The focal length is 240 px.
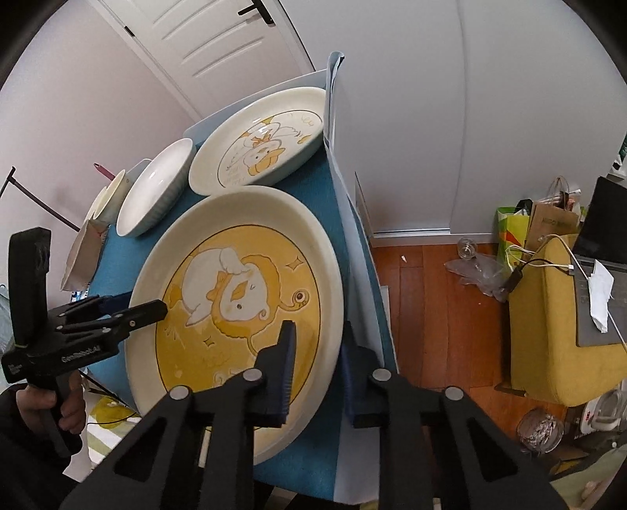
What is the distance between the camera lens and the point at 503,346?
0.621 m

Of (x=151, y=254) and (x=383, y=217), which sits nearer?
(x=151, y=254)

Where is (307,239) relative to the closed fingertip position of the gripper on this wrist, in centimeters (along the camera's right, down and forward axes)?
(-0.4, -5.3, 1.1)

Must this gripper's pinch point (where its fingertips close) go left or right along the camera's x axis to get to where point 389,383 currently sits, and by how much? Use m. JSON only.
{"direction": "right", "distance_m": 0.025}

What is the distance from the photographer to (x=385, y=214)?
2.534ft

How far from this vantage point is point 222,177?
24.5 centimetres

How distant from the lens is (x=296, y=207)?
5.49 inches

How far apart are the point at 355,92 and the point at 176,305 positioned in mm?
460

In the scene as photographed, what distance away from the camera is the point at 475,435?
4.8 cm

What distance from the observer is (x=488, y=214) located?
63.7 centimetres

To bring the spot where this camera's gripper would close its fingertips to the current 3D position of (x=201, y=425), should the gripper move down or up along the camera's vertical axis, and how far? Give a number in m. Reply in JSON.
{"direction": "down", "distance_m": 0.018}

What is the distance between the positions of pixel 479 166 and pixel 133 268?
769mm

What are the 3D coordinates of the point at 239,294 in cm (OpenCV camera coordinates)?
(-5.1, 1.9, 16.4)

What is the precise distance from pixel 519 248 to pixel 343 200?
75.6cm

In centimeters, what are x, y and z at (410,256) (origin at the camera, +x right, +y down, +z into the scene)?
(39.3, -4.2, 90.4)

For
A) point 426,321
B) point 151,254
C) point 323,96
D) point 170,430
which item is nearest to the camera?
point 170,430

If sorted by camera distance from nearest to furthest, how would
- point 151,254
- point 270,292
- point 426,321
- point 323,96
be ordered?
point 270,292
point 151,254
point 323,96
point 426,321

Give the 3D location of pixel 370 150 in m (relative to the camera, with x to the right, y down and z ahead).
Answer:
(0.143, -0.283, 0.525)

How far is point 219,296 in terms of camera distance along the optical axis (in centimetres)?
17.0

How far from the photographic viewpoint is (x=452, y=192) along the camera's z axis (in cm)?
60.2

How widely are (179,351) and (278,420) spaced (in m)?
0.136

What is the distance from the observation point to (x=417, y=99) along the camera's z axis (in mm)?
359

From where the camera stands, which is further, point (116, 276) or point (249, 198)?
point (116, 276)

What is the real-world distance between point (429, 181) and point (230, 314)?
2.070 feet

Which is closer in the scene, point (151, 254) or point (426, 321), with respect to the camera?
point (151, 254)

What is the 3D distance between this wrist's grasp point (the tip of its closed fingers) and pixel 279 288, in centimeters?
4.0

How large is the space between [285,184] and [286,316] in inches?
4.93
